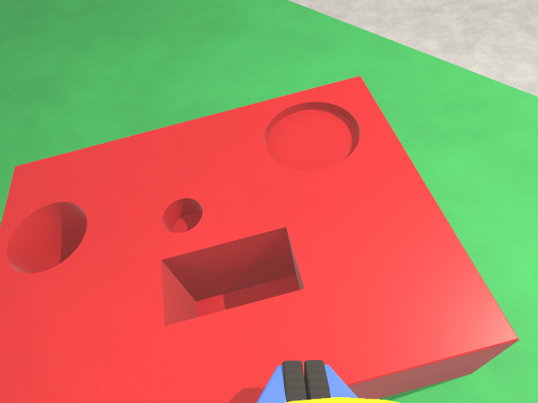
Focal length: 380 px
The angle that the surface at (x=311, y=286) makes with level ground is 0°.
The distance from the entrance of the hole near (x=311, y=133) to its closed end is 0.005m.
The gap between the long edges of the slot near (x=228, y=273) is 0.030m.
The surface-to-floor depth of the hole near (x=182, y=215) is 0.013m.
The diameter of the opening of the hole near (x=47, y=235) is 0.040m.
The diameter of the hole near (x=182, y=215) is 0.020m.
